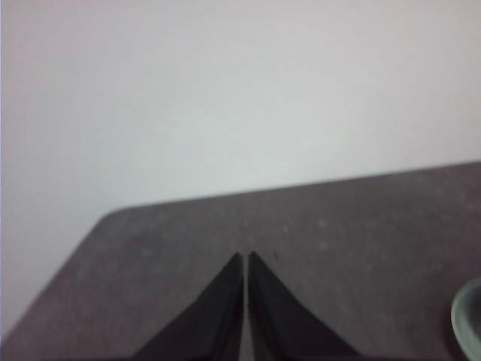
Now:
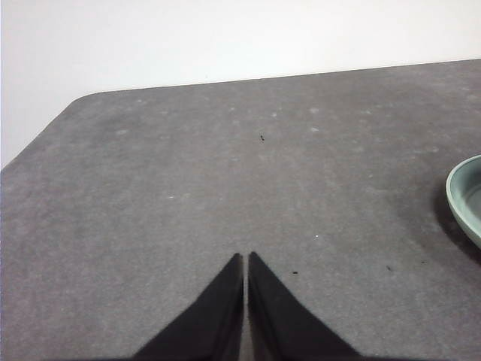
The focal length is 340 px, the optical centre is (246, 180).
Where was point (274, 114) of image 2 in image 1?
[285, 229]
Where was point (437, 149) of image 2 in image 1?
[441, 266]
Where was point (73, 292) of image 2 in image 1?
out of view
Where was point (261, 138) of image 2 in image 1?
[274, 255]
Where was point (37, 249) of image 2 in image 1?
out of view
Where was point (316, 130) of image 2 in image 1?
[325, 246]
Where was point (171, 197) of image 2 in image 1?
hidden
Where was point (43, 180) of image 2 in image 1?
[73, 308]
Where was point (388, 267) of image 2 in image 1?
out of view
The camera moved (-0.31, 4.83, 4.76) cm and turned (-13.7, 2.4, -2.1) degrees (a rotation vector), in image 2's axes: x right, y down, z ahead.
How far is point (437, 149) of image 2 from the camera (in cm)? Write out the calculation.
In image 1: (441, 266)
Lens distortion: small
Corrected for the turn = (441, 266) rotated by (13.7, -2.4, 2.1) degrees = (415, 188)
Disparity in y = 188 - 149 = 39 px
Pixels from centre = 188 - 180 = 8 px
Depth = (focal length · move down - pixels from centre · move ahead) / disparity = (340 · 4.83 - 8 · 4.76) / 39 = (1642.2 - 38.08) / 39 = 1604.12 / 39 = 41.1 cm
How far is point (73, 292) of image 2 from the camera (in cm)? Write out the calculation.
In image 1: out of view, so can't triangulate
Depth ≈ 26.6 cm
